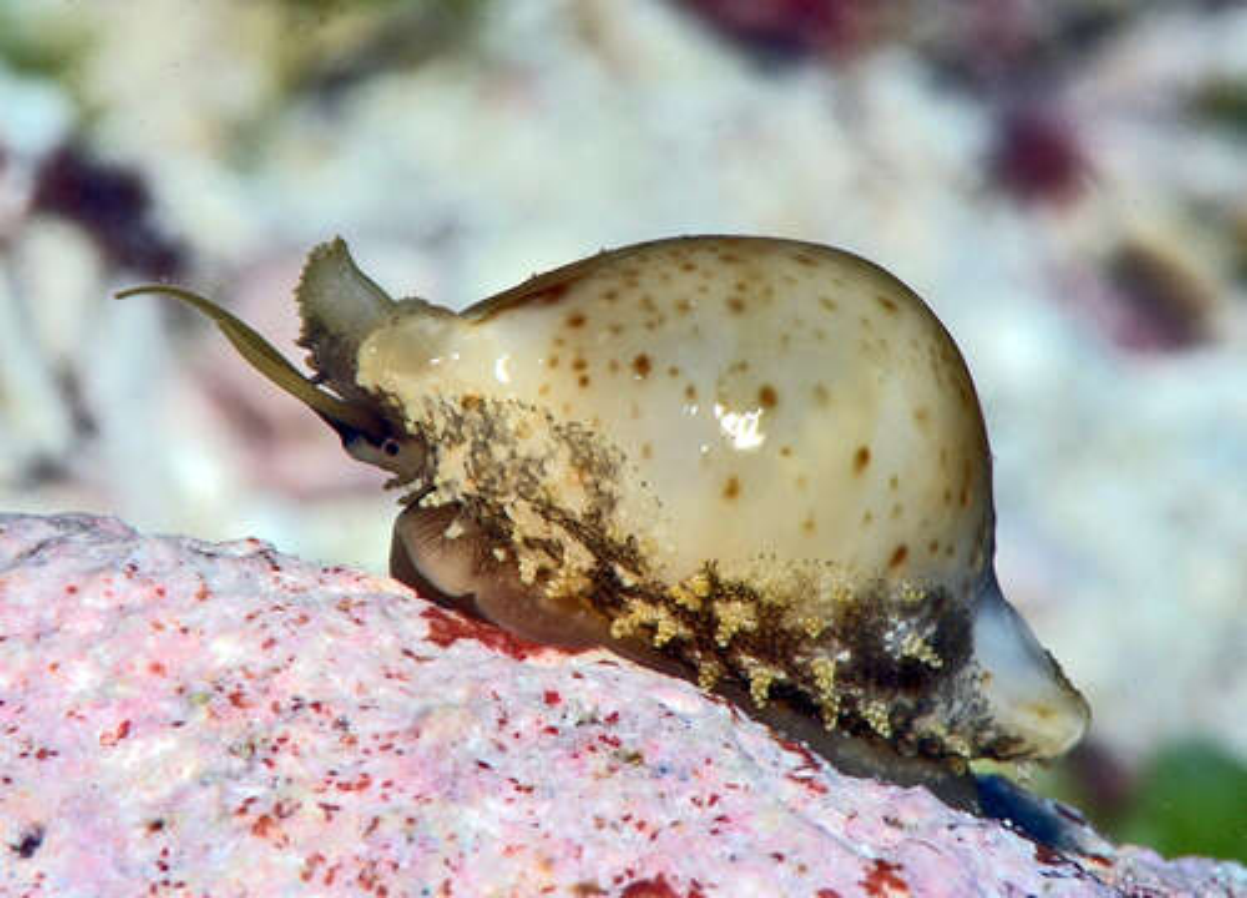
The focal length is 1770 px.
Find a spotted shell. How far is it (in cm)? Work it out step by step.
Pixel: (704, 477)
Endpoints: (300, 305), (1086, 709)
Size in the image = sqrt((1086 - 300)^2 + (709 - 305)^2) = 884 px
Physical size: about 2.8 cm
Depth = focal length * physical size / size in the image = 1770 * 2.8 / 884 = 5.6 cm
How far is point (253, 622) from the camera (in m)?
0.051
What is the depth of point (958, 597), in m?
0.058
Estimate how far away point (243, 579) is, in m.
0.053
